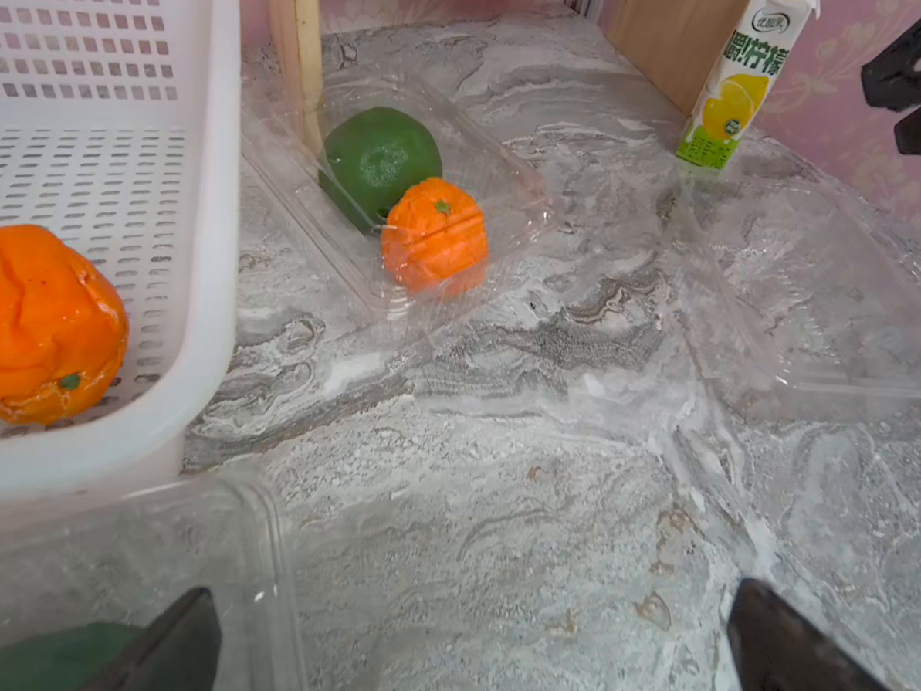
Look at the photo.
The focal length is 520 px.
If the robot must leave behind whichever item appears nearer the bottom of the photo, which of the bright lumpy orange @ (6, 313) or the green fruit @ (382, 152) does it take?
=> The green fruit.
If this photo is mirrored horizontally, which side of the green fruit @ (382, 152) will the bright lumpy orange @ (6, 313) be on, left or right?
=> Right.
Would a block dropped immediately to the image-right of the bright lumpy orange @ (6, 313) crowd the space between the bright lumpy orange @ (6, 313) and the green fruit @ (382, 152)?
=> Yes.
